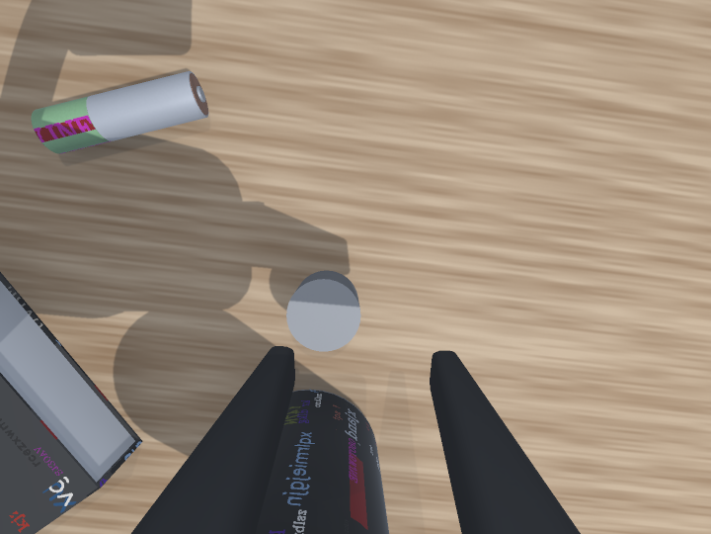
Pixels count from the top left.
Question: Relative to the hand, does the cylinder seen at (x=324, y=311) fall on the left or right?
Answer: The cylinder seen at (x=324, y=311)? left.

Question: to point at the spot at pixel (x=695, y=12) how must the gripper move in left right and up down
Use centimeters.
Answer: The offset is 14.6 cm to the right and 10.9 cm up.

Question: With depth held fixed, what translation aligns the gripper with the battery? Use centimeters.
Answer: 9.7 cm to the left and 6.8 cm up, then it's aligned.

